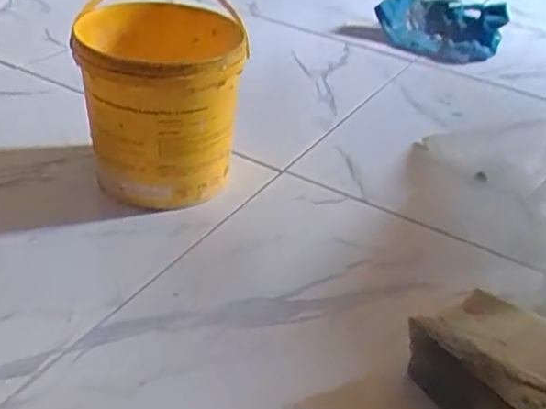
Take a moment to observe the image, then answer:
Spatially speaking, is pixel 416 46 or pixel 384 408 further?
pixel 416 46

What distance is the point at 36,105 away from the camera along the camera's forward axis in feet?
3.28

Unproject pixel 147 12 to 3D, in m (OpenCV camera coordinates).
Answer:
(-0.157, -0.241, 0.789)

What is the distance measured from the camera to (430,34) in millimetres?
1186

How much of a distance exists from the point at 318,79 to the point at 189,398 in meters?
0.66

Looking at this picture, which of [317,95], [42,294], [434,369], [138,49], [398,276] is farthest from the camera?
[317,95]

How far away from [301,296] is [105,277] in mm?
202

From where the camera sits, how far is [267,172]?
2.758 feet

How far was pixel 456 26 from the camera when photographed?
1.15 m

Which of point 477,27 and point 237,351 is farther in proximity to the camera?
point 477,27

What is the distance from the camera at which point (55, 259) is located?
2.154 feet

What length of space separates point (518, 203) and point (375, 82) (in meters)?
0.40

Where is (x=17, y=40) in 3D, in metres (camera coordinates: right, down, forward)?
(-0.453, -0.291, 1.125)

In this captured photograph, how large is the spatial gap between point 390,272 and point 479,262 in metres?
0.10

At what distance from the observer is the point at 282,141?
89.5 centimetres

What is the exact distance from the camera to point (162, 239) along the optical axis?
68.7cm

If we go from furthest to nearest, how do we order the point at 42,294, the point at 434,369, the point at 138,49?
the point at 138,49 > the point at 42,294 > the point at 434,369

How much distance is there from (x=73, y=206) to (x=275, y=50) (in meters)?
0.56

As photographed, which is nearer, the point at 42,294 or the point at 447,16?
the point at 42,294

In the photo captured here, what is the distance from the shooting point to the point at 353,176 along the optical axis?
828 millimetres

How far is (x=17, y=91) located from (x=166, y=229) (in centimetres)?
47.1

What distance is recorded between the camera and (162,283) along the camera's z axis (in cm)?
63.5

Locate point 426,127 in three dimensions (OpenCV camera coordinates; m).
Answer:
(0.242, -0.123, 0.975)
